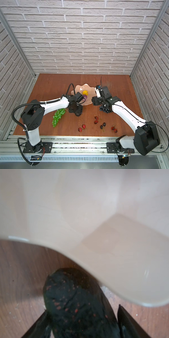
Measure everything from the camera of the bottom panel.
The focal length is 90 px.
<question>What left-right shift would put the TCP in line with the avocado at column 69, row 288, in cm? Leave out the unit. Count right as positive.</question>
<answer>-1.1</answer>
